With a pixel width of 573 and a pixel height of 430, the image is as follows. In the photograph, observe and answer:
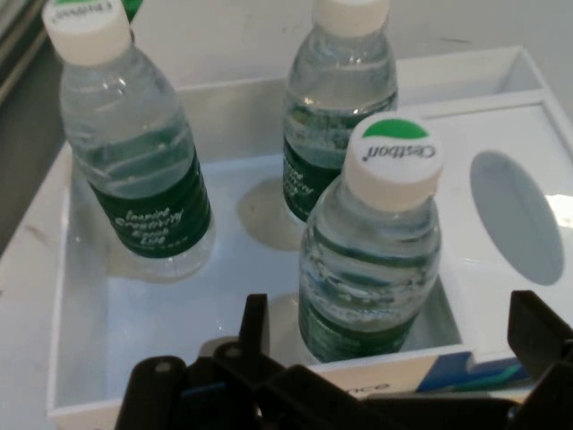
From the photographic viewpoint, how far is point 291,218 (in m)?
0.354

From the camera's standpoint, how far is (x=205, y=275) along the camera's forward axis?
35.7cm

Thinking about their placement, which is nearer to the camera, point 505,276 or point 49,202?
point 505,276

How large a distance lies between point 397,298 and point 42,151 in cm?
58.6

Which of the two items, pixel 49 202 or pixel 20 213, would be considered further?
pixel 20 213

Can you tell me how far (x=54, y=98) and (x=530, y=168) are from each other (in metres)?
0.579

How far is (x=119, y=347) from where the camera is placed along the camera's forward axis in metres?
0.330

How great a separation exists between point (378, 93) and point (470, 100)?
0.104 metres

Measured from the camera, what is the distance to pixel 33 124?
64.8 centimetres

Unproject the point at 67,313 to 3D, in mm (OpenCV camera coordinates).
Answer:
(-109, 50, 271)

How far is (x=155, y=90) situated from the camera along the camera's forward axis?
24.8 cm

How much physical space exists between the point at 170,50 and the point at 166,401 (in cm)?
42.7

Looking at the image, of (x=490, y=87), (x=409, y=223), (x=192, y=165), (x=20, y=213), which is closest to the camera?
(x=409, y=223)

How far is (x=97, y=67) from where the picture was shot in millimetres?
223

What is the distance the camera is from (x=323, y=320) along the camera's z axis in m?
0.247

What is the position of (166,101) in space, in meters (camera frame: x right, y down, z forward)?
(-0.056, -0.053, 0.255)

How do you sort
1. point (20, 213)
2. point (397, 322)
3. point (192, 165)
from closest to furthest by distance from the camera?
point (397, 322) < point (192, 165) < point (20, 213)

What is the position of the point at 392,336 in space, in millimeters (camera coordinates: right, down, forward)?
(48, 56, 248)

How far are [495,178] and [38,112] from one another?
547 millimetres

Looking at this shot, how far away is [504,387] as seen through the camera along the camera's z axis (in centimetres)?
30.5

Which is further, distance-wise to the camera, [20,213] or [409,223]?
[20,213]

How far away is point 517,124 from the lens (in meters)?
0.326

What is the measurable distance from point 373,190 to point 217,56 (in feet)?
1.111
